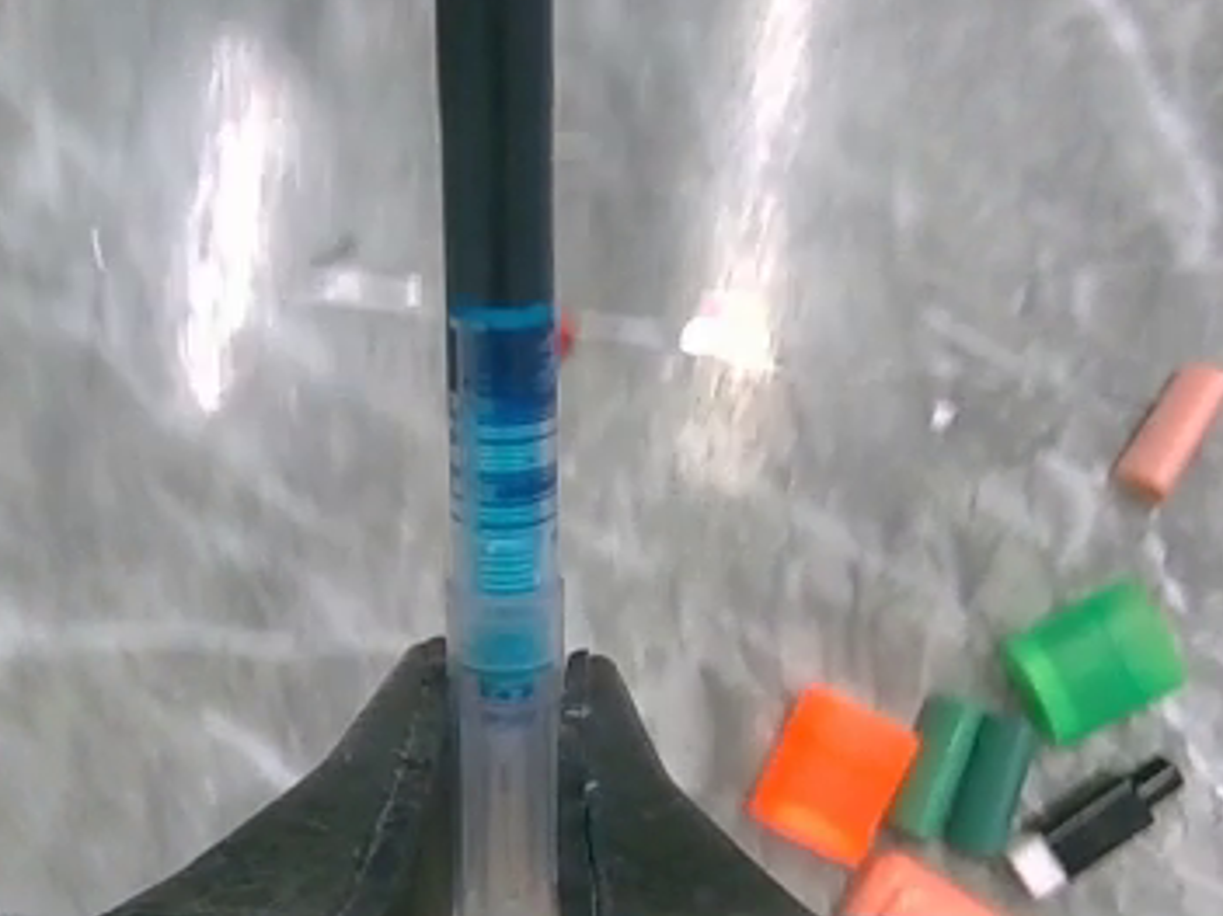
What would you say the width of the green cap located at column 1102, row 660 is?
3 centimeters.
